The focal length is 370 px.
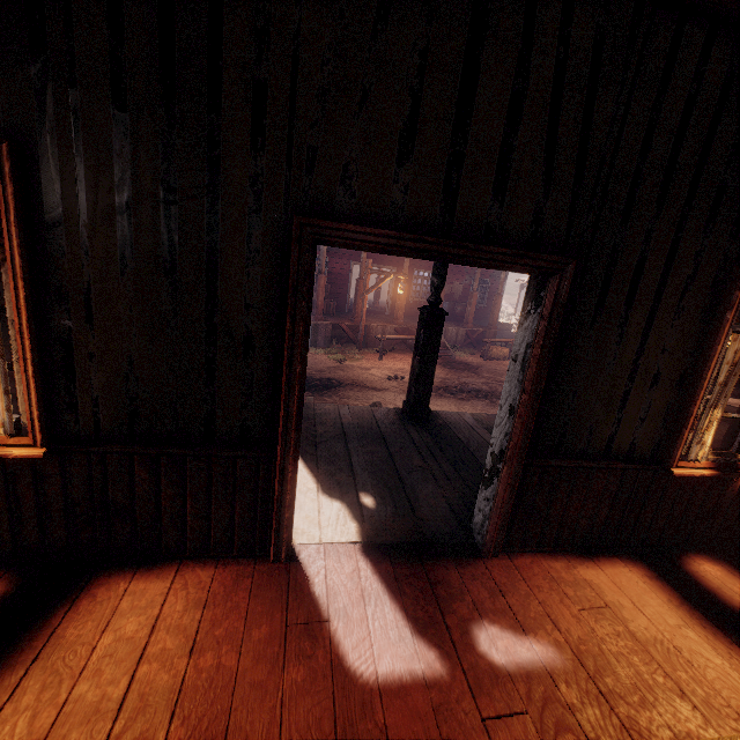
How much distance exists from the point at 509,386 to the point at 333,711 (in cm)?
222

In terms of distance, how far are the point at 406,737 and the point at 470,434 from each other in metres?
3.83

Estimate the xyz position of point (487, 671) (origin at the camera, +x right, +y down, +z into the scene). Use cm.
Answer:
(66, 170, 209)

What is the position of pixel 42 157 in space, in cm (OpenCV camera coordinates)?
(-164, -106, 185)

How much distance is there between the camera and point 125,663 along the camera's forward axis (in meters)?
1.90

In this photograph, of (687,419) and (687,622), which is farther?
(687,419)

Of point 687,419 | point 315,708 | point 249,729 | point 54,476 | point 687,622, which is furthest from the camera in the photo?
point 687,419

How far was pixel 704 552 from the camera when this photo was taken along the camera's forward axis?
3387 mm

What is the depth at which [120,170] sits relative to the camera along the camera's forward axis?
6.29ft

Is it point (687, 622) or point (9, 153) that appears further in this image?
point (687, 622)

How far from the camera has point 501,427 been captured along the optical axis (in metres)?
2.88

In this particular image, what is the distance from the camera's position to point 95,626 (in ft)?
6.75

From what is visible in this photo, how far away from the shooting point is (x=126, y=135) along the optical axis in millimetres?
1881

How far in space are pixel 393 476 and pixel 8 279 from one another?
10.9 feet

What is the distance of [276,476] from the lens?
247 cm

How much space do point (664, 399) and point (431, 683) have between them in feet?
8.62

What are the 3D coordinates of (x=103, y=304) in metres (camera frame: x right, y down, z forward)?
(-1.50, -0.37, 2.08)

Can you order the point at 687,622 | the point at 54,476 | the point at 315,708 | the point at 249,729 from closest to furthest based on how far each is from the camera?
the point at 249,729
the point at 315,708
the point at 54,476
the point at 687,622

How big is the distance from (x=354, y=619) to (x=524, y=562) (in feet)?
4.89

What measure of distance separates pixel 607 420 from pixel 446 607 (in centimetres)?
184

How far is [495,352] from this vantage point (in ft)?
51.3

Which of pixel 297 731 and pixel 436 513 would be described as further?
pixel 436 513

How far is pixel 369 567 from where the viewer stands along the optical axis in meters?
2.71
